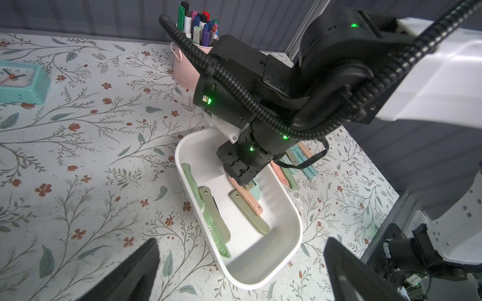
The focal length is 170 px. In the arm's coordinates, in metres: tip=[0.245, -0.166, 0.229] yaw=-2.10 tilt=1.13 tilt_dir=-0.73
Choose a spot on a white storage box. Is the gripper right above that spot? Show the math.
White storage box: at (260, 253)
Spot straight below the gripper: (185, 267)
Gap right in the picture ≈ 0.128 m
Gap up in the picture ≈ 0.021 m
Picture right, in the arm's axes = (cos(yaw), sin(yaw)) = (cos(-2.10), sin(-2.10)) = (-0.505, -0.863)
Picture up, in the arm's axes = (-sin(yaw), cos(yaw)) = (0.863, -0.505)
Move = gap right × picture right + gap up × picture up = 0.128 × (-0.505, -0.863) + 0.021 × (0.863, -0.505) = (-0.047, -0.121) m
Target = tip + move = (0.245, -0.166) + (-0.047, -0.121) = (0.198, -0.287) m
Length of the move = √((-0.047)² + (-0.121)²) = 0.130 m
Lined up (within 0.02 m)? 0.130 ≥ 0.02, so no
